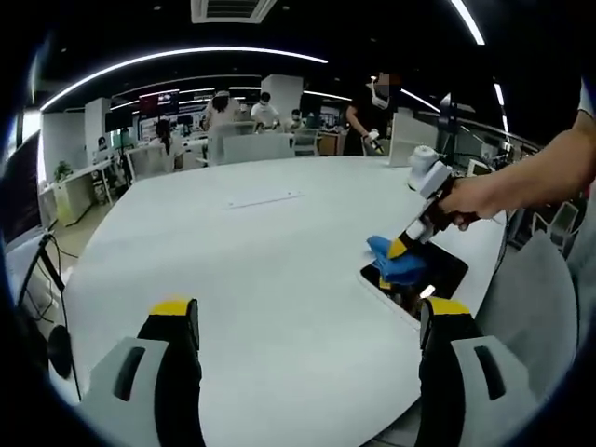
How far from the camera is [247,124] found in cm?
162.1

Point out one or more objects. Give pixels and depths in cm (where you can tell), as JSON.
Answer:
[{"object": "cloth", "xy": [392, 264], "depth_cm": 31.8}, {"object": "mirror", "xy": [438, 276]}]

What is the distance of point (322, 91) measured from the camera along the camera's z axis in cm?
428.4

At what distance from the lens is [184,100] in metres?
3.68

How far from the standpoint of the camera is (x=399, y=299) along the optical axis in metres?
0.27

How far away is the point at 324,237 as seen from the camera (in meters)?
0.45

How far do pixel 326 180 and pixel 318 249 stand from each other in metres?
0.52

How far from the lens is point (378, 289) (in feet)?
0.97

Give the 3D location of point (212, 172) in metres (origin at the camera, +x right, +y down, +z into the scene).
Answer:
(-0.531, -0.283, 1.020)

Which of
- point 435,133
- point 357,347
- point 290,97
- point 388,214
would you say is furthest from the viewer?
point 290,97

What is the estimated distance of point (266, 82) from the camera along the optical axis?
3764 millimetres

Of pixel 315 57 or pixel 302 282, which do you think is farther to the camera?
pixel 315 57

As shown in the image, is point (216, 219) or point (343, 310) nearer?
point (343, 310)

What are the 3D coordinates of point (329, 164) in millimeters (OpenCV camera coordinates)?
(149, -361, 1193)

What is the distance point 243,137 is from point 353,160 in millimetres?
779

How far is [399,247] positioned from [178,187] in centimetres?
92.3

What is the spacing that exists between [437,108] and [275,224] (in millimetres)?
5898

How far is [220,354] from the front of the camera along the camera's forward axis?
190 millimetres
